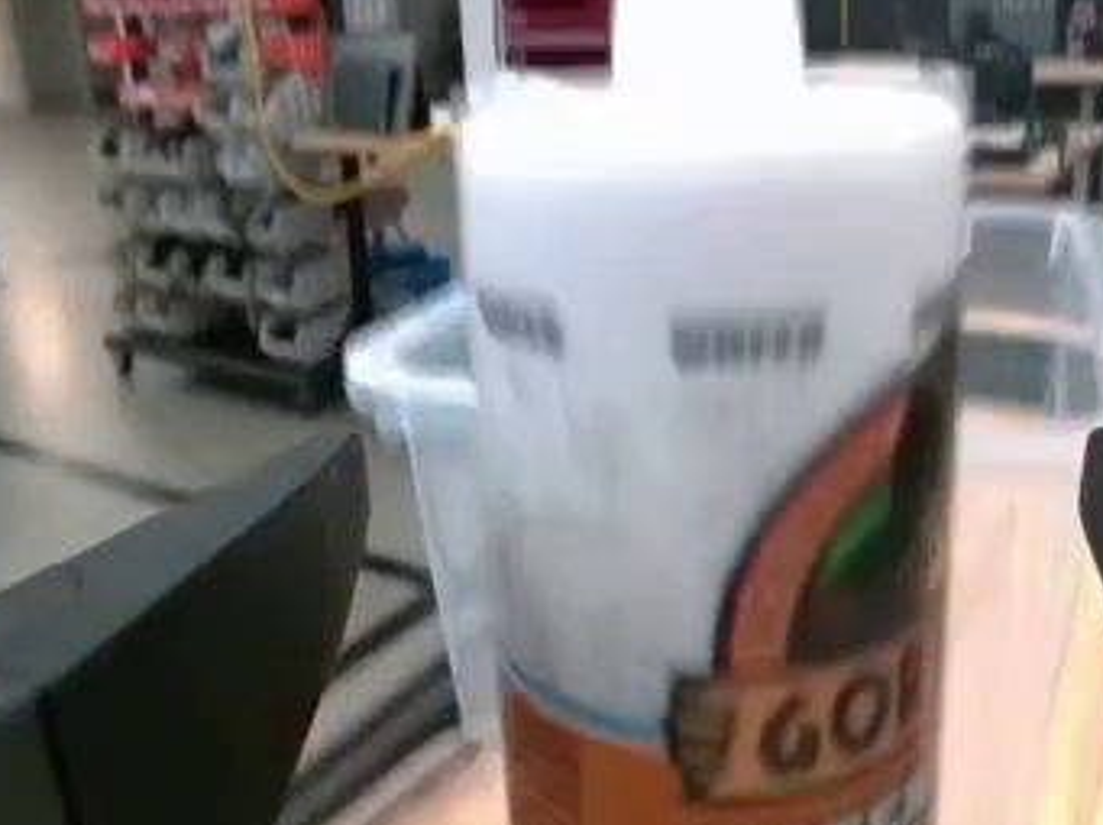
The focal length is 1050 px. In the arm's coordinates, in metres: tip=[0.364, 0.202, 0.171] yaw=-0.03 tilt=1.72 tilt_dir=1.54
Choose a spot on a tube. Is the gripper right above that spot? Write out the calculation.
Tube: pixel (713, 422)
Where the gripper would land: (735, 483)
Error right in the image ≈ -0.003 m
Error up in the image ≈ -0.022 m (measured in the arm's xy plane; from this camera angle, the point appears above the landing spot)
Image right, in the arm's axes = (cos(yaw), sin(yaw)) = (cos(-0.03), sin(-0.03)) = (1.000, -0.030)
Image up, in the arm's axes = (-sin(yaw), cos(yaw)) = (0.030, 1.000)
Move = error right × image right + error up × image up = -0.003 × (1.000, -0.030) + (-0.022) × (0.030, 1.000) = (-0.004, -0.022) m
Goal = tip + move = (0.364, 0.202) + (-0.004, -0.022) = (0.360, 0.180) m
Length of the move = √((-0.004)² + (-0.022)²) = 0.022 m
Lined up (within 0.02 m)? 0.022 ≥ 0.02, so no
